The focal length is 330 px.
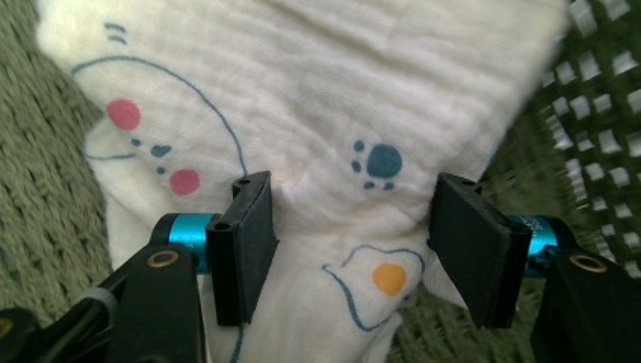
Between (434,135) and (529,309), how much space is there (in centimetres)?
9.0

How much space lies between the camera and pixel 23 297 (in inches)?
5.08

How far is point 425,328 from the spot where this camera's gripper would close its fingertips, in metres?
0.067

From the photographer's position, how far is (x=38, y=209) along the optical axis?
0.126 metres

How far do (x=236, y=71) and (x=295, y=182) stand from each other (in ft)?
0.132

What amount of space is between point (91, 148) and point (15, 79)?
0.133ft

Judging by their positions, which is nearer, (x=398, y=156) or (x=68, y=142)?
(x=398, y=156)

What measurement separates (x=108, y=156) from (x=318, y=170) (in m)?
0.068

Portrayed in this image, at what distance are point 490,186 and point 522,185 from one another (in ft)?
0.042

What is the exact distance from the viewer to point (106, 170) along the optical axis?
10.3 centimetres

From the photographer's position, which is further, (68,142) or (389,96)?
(68,142)

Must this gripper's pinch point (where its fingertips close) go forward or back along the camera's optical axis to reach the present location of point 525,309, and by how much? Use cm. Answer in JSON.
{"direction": "forward", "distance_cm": 1.9}

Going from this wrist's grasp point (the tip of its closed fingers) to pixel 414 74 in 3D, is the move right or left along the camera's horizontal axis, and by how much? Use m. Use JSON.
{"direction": "right", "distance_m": 0.018}

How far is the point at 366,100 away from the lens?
0.097m

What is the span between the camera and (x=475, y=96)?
98mm

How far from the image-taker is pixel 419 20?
97 mm

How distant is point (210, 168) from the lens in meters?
0.101

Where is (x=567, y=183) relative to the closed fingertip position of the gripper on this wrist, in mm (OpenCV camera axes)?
(88, -7, 16)

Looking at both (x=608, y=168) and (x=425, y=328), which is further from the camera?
(x=425, y=328)

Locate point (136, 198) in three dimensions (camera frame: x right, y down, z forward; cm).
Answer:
(-5.8, 0.5, 10.2)

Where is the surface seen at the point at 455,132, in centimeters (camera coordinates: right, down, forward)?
(4.1, -1.5, 9.8)

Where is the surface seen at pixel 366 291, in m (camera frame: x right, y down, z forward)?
(0.013, 0.032, 0.096)

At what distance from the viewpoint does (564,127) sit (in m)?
0.121

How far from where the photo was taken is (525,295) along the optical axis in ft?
0.428

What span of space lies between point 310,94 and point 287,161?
22mm
